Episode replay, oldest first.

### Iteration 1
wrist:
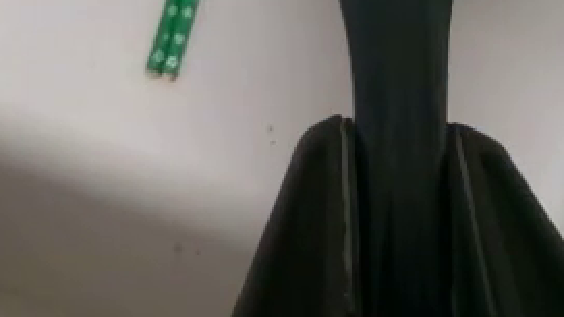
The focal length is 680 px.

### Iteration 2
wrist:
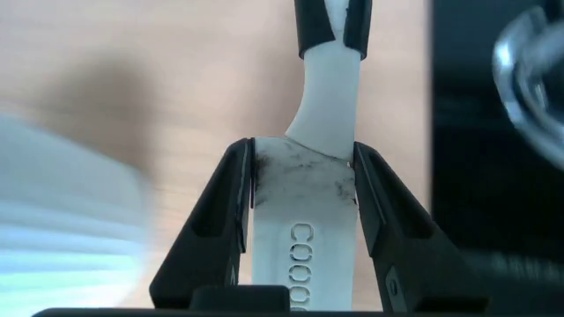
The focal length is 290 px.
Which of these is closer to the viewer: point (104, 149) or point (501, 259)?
That's point (501, 259).
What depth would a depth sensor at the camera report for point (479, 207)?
About 300 mm from the camera.
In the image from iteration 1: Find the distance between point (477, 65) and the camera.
It's 325 mm away.
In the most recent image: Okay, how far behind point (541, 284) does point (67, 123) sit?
The gap is 129 mm.
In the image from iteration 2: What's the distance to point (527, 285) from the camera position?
Roughly 277 mm from the viewpoint.
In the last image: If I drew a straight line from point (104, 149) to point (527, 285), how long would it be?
~504 mm
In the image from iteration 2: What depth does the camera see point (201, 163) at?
Roughly 339 mm.
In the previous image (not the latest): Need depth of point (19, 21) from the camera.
Estimated at 337 mm.
